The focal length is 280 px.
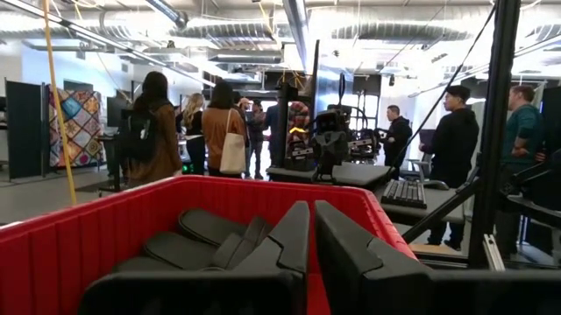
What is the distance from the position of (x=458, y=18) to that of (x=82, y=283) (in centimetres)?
531.5

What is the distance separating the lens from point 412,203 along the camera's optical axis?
3.352ft

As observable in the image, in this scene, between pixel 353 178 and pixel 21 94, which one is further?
pixel 21 94

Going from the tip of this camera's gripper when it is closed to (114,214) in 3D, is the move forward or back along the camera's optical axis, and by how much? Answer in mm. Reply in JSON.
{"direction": "forward", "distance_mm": 325}

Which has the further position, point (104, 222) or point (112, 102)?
point (112, 102)

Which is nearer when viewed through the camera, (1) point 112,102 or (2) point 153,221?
(2) point 153,221

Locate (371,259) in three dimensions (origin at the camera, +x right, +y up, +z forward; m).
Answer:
(0.020, -0.022, 0.062)

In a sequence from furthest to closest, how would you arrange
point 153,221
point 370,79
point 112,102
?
1. point 370,79
2. point 112,102
3. point 153,221

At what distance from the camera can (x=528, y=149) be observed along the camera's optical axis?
2.609 metres

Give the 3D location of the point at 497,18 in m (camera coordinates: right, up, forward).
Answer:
(0.491, 0.324, 0.642)

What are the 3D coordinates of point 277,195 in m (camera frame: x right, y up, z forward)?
(-0.011, -0.074, 0.602)

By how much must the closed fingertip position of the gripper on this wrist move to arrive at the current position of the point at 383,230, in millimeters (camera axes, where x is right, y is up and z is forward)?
(122, -73, 261)

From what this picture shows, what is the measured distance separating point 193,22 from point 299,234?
5281mm

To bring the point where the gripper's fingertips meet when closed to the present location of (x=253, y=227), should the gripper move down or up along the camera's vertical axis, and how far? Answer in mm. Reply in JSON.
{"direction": "down", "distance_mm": 111}

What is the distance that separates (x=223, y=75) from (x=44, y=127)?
3.324 metres

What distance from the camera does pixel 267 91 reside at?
5779 millimetres

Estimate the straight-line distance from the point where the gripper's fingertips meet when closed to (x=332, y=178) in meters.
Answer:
0.908

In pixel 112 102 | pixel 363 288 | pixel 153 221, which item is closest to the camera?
pixel 363 288

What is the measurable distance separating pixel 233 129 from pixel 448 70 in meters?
4.280

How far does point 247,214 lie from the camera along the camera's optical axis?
61.4 centimetres

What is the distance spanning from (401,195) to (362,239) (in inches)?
44.62

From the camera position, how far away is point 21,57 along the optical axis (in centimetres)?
479.4

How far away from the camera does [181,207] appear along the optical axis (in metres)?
0.624

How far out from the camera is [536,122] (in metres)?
2.594

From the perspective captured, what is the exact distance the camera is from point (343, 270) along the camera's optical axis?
7.2 centimetres

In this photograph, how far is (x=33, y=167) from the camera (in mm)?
4722

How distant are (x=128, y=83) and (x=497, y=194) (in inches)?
262.43
